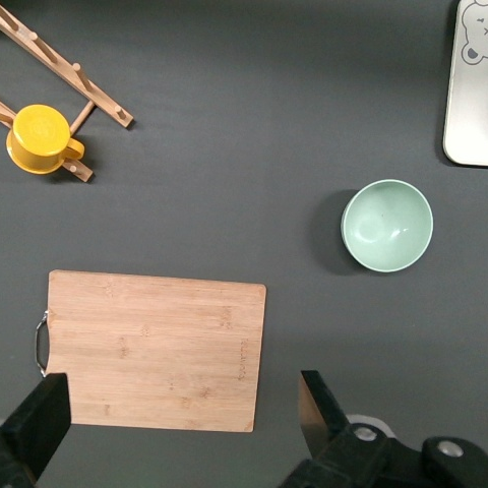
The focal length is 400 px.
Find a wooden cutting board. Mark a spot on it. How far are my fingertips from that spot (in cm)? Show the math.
Where the fingertips would meet: pixel (185, 397), depth: about 16.4 cm
Wooden cutting board: pixel (159, 353), depth: about 61.4 cm
Forward = object depth - fingertip depth = 61.4 - 16.4 = 45.0 cm
Right of the fingertips: about -7.0 cm
Down from the fingertips: about 10.1 cm
Distance = sqrt(forward^2 + right^2 + down^2) = sqrt(45.0^2 + (-7.0)^2 + 10.1^2) = 46.6 cm
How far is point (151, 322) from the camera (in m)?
0.609
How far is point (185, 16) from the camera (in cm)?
58.7
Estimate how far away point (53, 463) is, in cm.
63.1
